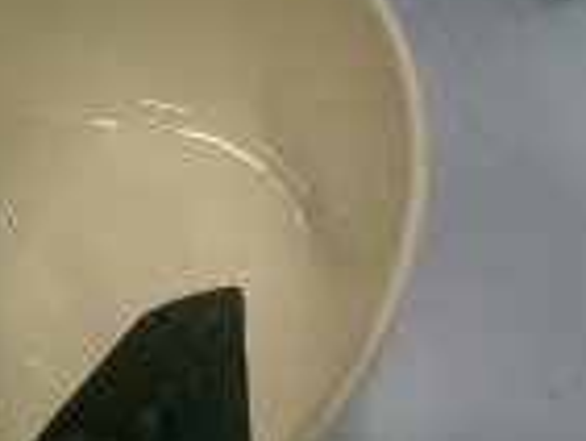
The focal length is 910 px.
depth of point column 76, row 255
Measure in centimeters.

It's roughly 21.7 centimeters from the lens.

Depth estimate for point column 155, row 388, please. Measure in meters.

Estimated at 0.079 meters.

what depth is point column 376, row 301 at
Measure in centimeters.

15.9 centimeters or so.

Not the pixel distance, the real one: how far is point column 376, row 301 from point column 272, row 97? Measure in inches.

The distance is about 2.2 inches.

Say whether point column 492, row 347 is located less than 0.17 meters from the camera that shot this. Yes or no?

No

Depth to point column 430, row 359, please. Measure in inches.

9.5 inches or so.

